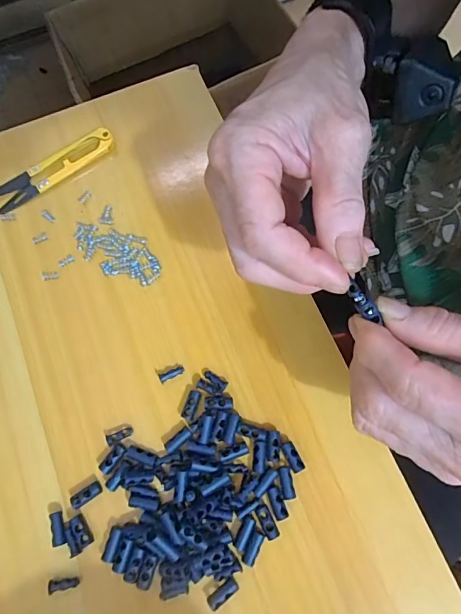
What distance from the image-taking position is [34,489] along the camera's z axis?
0.269m

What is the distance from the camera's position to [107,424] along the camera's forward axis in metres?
0.275

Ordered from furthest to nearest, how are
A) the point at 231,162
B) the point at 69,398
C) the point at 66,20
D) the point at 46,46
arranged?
the point at 46,46, the point at 66,20, the point at 69,398, the point at 231,162

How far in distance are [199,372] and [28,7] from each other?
1351mm

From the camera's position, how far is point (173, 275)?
0.991ft

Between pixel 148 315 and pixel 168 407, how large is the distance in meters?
0.064

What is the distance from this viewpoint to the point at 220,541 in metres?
0.247

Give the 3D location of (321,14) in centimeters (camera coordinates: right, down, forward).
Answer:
(4.8, -15.5, 22.2)

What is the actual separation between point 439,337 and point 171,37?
839 millimetres

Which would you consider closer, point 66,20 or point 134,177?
point 134,177

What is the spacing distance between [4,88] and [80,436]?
1.043 m

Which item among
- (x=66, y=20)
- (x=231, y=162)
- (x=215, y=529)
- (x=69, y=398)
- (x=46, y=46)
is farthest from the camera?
(x=46, y=46)

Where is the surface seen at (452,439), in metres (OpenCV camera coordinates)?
(0.088, 0.053, 0.169)

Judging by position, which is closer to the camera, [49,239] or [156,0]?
[49,239]

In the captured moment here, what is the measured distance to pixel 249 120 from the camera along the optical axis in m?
0.179

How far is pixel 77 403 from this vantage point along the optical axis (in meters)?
0.280

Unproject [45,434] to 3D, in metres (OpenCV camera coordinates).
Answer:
(-0.120, 0.083, 0.279)

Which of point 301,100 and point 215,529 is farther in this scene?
point 215,529

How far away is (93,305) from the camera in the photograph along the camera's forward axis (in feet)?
0.972

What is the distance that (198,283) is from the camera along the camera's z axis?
0.300 m

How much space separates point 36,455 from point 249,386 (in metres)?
0.143

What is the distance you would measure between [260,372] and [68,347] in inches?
5.15

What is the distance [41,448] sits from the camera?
276mm
